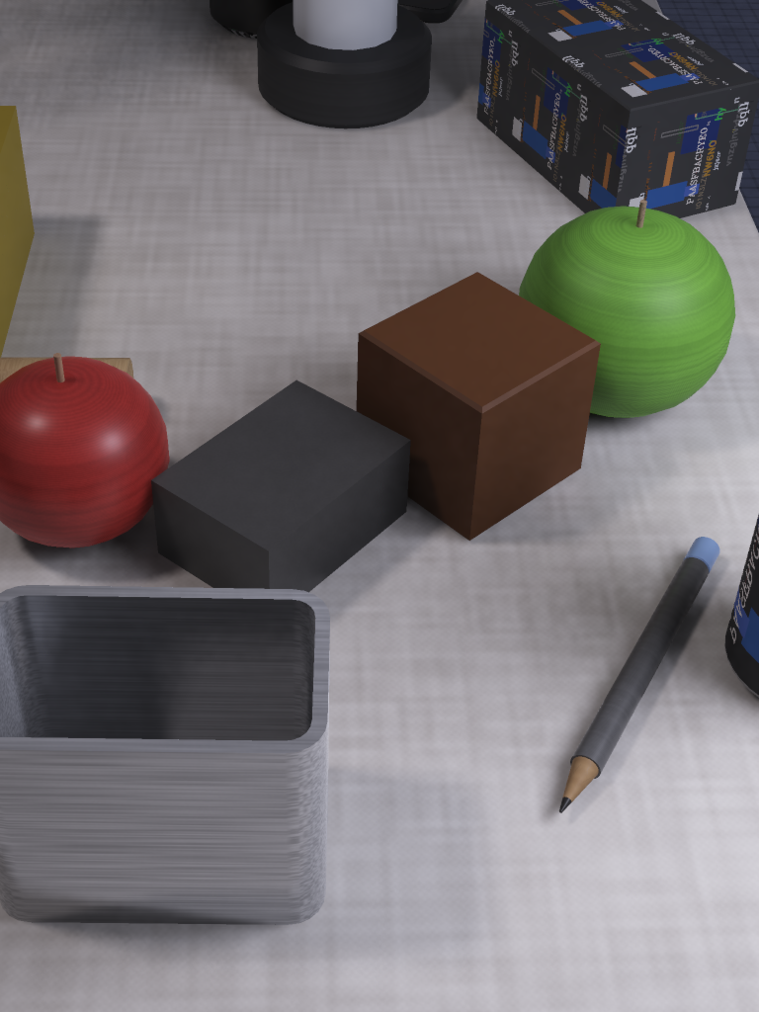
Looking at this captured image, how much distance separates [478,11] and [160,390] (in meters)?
0.394

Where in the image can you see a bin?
(163, 795)

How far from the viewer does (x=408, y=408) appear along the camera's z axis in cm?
50.9

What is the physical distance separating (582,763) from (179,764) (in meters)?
0.136

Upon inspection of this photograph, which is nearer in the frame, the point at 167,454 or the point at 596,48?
the point at 167,454

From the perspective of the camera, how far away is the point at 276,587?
479 mm

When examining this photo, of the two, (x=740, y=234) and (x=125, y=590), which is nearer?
(x=125, y=590)

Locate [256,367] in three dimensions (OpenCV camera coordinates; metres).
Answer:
(-0.049, -0.056, 0.592)

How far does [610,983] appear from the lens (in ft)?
1.288

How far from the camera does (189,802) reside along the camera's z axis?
14.41 inches

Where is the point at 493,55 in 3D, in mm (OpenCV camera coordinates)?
(56, -220, 721)

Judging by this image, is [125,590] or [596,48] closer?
[125,590]

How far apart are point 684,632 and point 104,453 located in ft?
0.654

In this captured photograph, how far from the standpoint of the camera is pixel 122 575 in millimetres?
501

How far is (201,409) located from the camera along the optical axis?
1.871ft

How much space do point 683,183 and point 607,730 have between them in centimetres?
32.2

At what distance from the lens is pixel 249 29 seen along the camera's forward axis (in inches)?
31.85

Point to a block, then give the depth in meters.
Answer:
[282,494], 0.485 meters

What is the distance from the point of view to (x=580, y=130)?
0.671 metres
